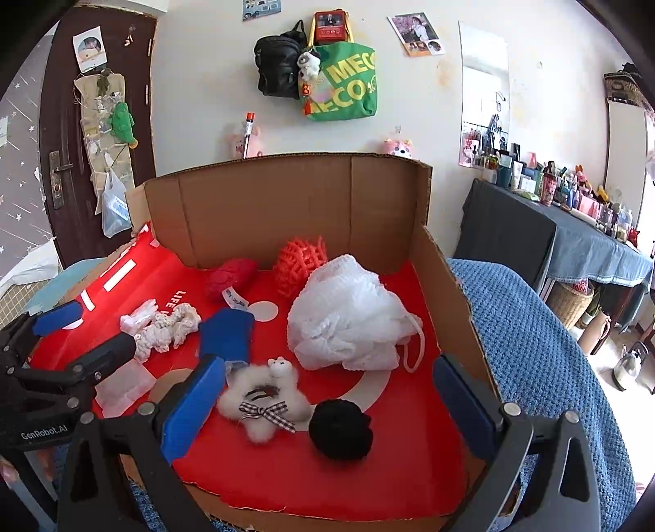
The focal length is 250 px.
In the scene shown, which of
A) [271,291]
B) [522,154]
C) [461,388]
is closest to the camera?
[461,388]

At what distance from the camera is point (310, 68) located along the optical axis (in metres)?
0.723

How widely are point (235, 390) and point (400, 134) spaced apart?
1234mm

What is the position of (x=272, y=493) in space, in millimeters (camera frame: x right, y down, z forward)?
(-31, 117, 102)

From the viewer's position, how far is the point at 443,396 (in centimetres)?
9.0

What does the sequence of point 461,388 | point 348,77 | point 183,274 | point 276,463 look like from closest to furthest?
1. point 461,388
2. point 276,463
3. point 183,274
4. point 348,77

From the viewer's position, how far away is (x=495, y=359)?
0.593ft

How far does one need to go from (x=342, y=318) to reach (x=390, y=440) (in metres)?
0.085

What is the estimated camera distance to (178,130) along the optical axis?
3.412 feet

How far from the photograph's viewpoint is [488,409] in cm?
6.2

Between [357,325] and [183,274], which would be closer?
[357,325]

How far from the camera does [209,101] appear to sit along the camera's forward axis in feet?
3.120

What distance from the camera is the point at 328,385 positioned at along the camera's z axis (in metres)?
0.171

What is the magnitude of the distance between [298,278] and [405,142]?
1.101m

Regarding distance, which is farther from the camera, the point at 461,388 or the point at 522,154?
the point at 522,154

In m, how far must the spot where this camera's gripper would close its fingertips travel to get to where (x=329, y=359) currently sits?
0.025

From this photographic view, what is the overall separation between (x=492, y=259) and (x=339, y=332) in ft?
3.450

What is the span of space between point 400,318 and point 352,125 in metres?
1.152

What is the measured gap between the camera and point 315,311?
6.20 inches

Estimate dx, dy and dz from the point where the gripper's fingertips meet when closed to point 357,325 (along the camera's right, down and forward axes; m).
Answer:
(0.016, -0.012, 0.019)

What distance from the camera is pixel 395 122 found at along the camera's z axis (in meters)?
0.977

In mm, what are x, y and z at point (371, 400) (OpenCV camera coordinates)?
(30, 81, 159)

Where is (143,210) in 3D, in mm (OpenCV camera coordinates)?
(-255, -103, 268)

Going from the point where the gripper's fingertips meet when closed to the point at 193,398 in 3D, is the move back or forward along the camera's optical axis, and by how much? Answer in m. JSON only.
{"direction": "back", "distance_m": 0.053}

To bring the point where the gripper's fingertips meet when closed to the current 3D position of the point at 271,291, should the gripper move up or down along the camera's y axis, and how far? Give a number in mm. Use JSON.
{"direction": "up", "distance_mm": 28}

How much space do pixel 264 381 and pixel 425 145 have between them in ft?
4.107

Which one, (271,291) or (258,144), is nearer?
(271,291)
